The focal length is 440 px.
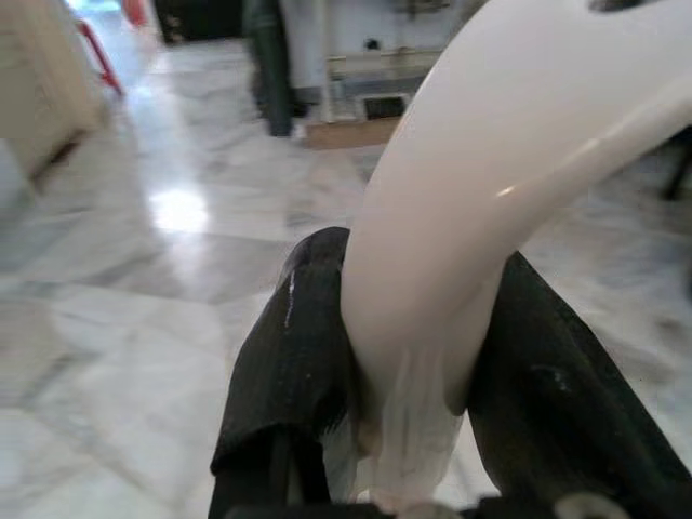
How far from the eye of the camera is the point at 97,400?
36.22 inches

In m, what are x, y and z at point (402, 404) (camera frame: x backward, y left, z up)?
(-0.066, -0.008, -0.023)

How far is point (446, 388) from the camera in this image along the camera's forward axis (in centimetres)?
6.5

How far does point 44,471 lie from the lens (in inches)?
32.61

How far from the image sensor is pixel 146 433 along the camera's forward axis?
865 millimetres

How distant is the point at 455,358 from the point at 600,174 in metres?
0.033

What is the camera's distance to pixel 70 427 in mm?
882

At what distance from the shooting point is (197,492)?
2.593 ft

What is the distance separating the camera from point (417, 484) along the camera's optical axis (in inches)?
3.45

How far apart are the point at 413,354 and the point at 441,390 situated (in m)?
0.011

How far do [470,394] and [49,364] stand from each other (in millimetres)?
1187

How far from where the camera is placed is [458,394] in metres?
0.068

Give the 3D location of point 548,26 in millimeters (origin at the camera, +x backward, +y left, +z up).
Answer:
(-61, -28, 32)

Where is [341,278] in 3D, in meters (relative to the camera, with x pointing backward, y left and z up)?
(-0.064, 0.001, -0.004)

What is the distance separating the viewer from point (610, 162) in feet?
0.197

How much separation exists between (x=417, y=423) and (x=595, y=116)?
0.052m

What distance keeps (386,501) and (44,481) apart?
3.292 ft
